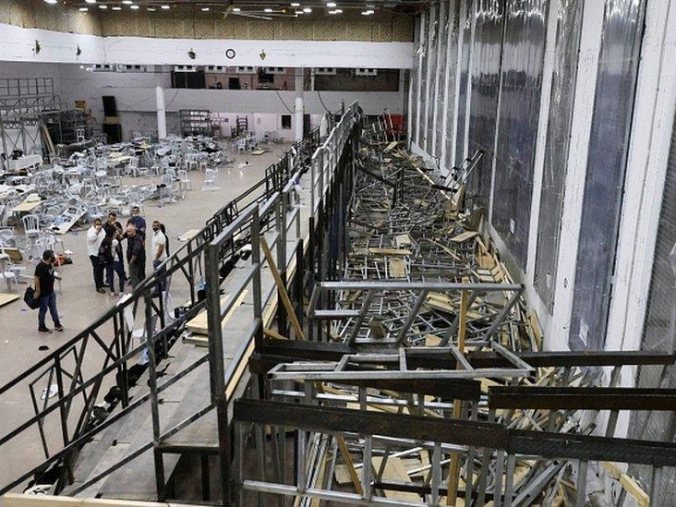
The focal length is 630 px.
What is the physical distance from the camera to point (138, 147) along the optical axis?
1235 inches

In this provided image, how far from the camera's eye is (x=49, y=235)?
1581cm

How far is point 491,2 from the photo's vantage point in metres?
13.6

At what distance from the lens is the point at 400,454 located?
589cm

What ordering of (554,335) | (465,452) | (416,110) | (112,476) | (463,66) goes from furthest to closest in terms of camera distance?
(416,110), (463,66), (554,335), (112,476), (465,452)

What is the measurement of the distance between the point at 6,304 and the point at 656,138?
11.9 m

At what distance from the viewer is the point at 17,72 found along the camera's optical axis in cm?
3286

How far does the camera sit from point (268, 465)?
6211 millimetres

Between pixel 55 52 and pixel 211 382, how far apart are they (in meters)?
26.8

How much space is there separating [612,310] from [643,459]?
9.77 ft

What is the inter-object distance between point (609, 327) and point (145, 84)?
37068 mm

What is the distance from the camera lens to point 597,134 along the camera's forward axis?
21.3ft

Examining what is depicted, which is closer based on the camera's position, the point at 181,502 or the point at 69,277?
the point at 181,502

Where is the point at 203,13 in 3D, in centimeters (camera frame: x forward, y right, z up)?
(3142, -672, 1199)

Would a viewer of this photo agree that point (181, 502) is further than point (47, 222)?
No

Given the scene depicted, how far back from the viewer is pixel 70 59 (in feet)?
92.2

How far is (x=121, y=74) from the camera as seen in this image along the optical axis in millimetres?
37929

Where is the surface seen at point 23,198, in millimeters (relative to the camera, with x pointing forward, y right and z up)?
(19856, -9980, 1758)

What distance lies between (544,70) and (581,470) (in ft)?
23.5

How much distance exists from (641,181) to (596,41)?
2238 millimetres

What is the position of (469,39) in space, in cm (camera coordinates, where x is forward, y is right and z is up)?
(1671, 346, 565)

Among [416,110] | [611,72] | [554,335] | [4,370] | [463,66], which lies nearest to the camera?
[611,72]

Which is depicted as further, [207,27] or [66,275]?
[207,27]
